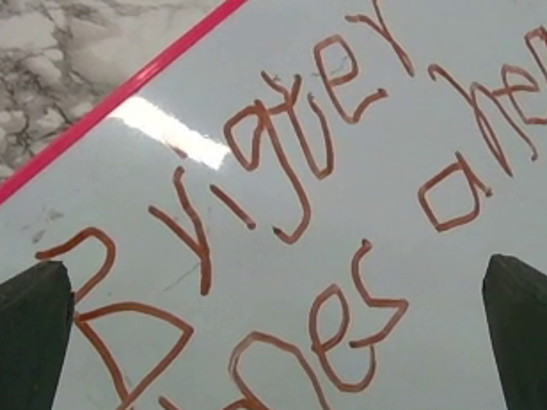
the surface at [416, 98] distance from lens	327 mm
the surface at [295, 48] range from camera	310 mm
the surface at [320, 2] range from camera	317 mm
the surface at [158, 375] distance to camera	276 mm
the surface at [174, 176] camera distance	287 mm
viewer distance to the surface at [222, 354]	285 mm
